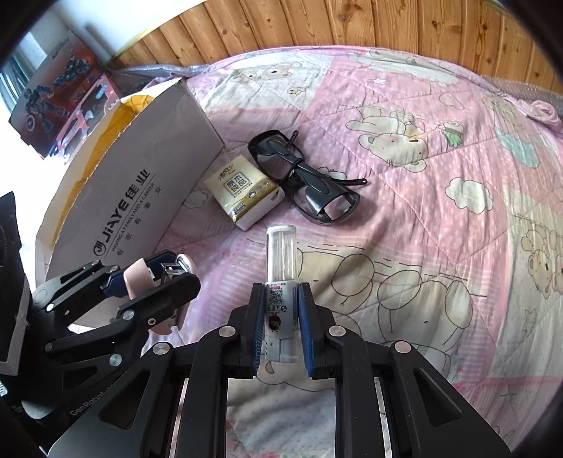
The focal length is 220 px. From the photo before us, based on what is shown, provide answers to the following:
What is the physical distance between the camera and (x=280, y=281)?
11.7 centimetres

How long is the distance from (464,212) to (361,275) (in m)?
0.129

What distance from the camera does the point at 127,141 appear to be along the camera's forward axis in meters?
0.160

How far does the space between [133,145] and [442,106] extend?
406 millimetres

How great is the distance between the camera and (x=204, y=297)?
0.197 metres

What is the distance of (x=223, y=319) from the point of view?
7.23 inches

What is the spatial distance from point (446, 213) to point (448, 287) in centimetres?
7.2

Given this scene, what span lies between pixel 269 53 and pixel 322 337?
549 millimetres

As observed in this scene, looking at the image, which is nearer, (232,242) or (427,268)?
(427,268)

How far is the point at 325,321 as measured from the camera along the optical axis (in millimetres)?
88

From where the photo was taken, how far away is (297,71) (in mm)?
328

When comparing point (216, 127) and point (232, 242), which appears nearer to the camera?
point (232, 242)

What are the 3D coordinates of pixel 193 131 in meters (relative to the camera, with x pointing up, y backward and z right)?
(0.121, -0.224, -0.102)

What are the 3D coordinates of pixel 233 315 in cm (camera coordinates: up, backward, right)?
(-3.7, -9.2, -2.0)

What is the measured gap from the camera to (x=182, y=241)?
23.3 centimetres

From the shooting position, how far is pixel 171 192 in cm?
23.3

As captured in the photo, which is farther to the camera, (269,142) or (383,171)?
(269,142)

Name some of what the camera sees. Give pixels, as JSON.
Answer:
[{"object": "clear cap", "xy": [279, 261]}]
